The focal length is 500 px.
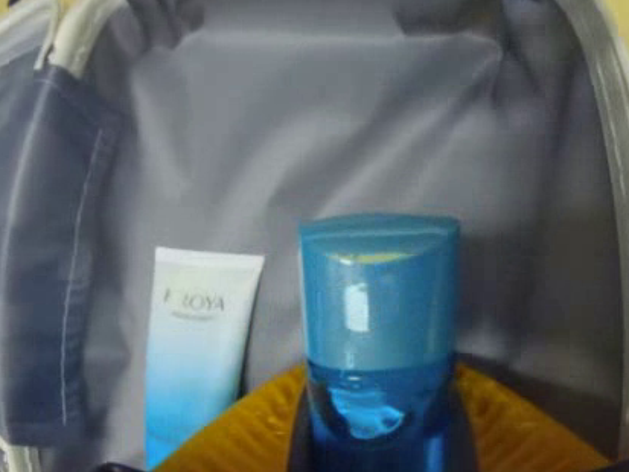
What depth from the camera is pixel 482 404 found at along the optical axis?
12.1 cm

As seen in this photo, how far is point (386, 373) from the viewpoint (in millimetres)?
119

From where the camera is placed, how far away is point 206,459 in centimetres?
10.2

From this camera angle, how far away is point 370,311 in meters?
0.117

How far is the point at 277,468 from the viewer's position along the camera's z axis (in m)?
0.100

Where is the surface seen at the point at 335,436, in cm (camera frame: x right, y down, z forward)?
(0.4, 6.0, 12.2)

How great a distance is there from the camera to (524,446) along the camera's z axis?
0.098 m

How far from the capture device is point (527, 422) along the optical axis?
0.108m

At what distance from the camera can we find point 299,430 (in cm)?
11.7

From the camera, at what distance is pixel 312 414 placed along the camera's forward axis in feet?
0.413
